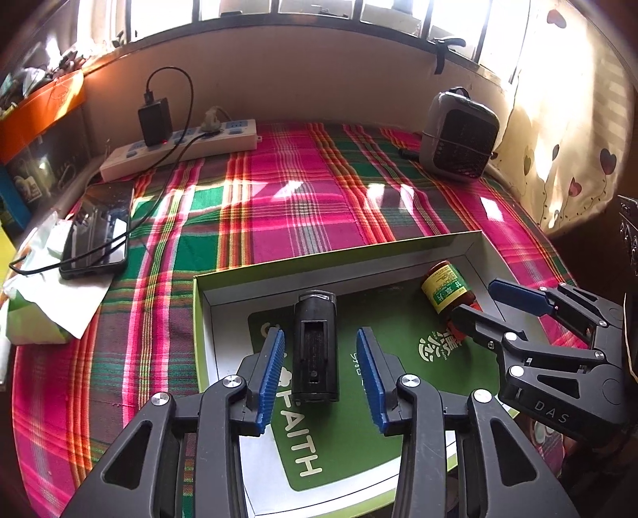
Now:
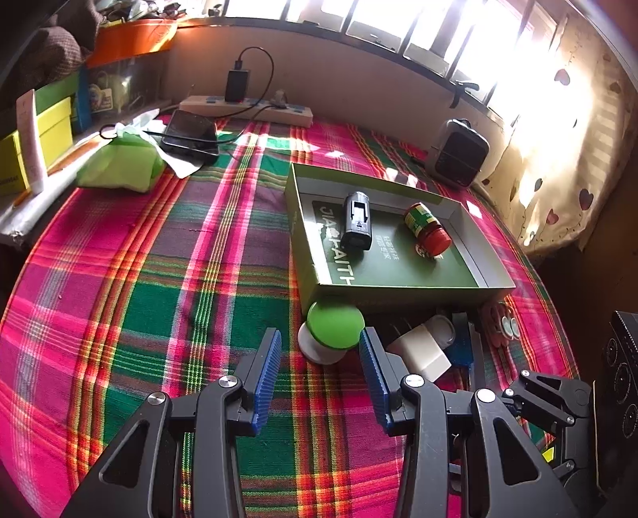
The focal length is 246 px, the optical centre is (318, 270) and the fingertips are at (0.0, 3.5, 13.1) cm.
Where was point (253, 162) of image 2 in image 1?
[166, 259]
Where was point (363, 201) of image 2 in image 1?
[321, 314]
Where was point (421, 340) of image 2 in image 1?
out of view
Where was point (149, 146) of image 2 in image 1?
[36, 305]
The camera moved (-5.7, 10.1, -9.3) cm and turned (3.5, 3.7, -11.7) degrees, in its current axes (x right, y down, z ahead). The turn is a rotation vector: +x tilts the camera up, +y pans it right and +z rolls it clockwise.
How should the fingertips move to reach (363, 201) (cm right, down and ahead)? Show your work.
In image 1: (321, 314)
Lens distortion: small
With the camera's turn undone = (321, 314) rotated by (-3.5, -3.7, 11.7) degrees = (294, 328)
Disparity in y = 328 - 201 = 127 px
Pixels from centre = 328 - 270 = 58 px
Depth = (focal length * move down - pixels from centre * move ahead) / disparity = (246 * 10.1 - 58 * (-9.3)) / 127 = (2484.6 - (-539.4)) / 127 = 3024 / 127 = 23.8 cm
Right of the camera: about 4.5 cm
Down from the camera: about -7.0 cm
Offset = (right, down, depth) - fingertips = (4.5, -7.0, 23.8) - (0.0, 3.5, 13.1) = (4.5, -10.5, 10.7) cm
Between the fingers? no
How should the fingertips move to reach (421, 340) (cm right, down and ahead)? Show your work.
In image 1: out of view, so can't triangulate
Depth: about 15.6 cm
Right of the camera: about 7.2 cm
Down from the camera: about 4.8 cm
Offset = (right, down, depth) - fingertips = (7.2, 4.8, 15.6) - (0.0, 3.5, 13.1) = (7.2, 1.3, 2.5) cm
Between the fingers? no
